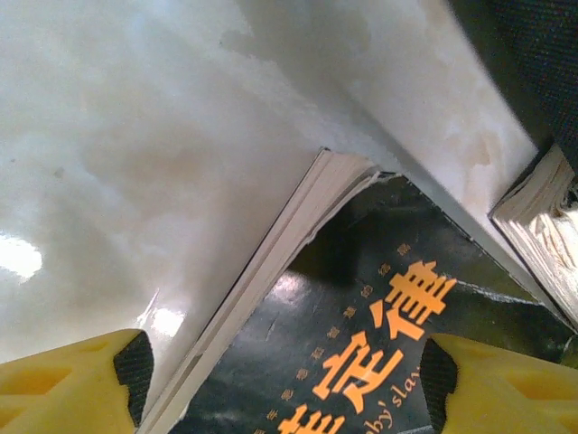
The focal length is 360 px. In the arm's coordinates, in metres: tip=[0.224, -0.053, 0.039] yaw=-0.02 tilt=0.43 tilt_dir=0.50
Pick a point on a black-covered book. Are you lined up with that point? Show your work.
Black-covered book: pixel (316, 357)
Where the gripper would land: (274, 331)
Gap right in the image ≈ 0.013 m
Gap up in the image ≈ -0.012 m
Image right, in the arm's axes = (cos(yaw), sin(yaw)) = (cos(-0.02), sin(-0.02)) = (1.000, -0.020)
Image up, in the arm's axes = (-sin(yaw), cos(yaw)) = (0.020, 1.000)
Move = gap right × image right + gap up × image up = 0.013 × (1.000, -0.020) + (-0.012) × (0.020, 1.000) = (0.013, -0.012) m
Goal = tip + move = (0.224, -0.053) + (0.013, -0.012) = (0.237, -0.065) m
Distance to move = √(0.013² + (-0.012)²) = 0.018 m
Lined up (within 0.02 m)? 0.018 < 0.02, so yes
